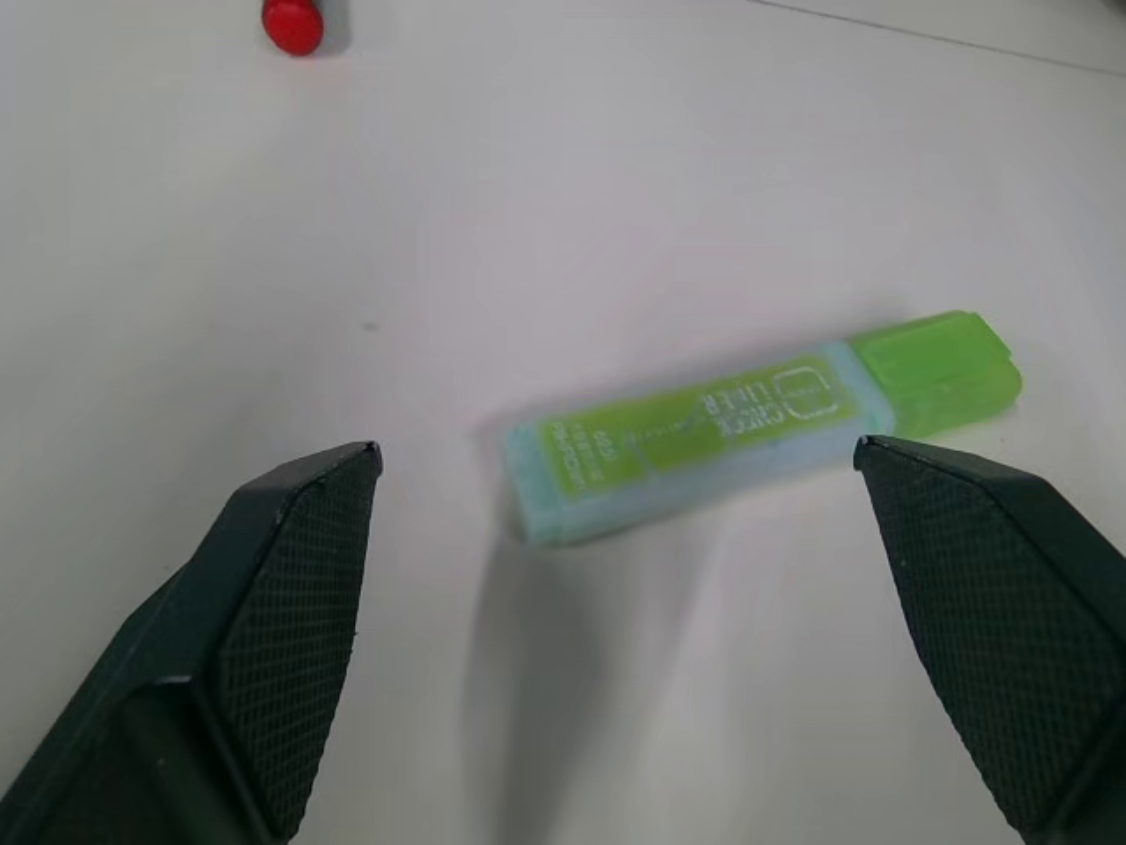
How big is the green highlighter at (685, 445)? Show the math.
Real size ≈ 11.7 cm
Endpoints: (507, 491), (1014, 362)
Apparent size = sqrt((1014 - 507)^2 + (491 - 362)^2) = 523 px
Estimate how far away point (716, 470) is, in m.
0.141
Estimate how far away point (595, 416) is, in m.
0.144
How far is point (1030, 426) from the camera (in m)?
0.163
